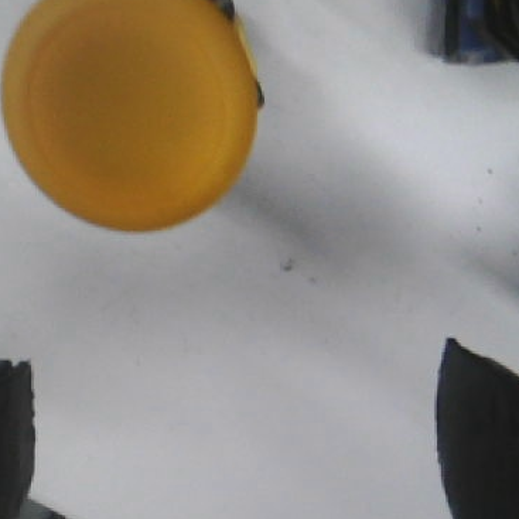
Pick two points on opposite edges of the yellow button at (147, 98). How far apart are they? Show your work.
Actual span ≈ 3.8 cm
Opposite edges: (2, 98), (256, 98)
Apparent span = 256 - 2 = 254 px
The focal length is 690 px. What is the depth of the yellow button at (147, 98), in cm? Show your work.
Depth = focal length × actual span / apparent span = 690 × 3.8 / 254 = 10.3 cm
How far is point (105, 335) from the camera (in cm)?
19.7
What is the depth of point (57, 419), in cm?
20.5
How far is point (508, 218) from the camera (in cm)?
19.0
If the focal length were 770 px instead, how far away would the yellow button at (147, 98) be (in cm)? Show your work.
Depth = focal length × actual span / apparent span = 770 × 3.8 / 254 = 11.5 cm
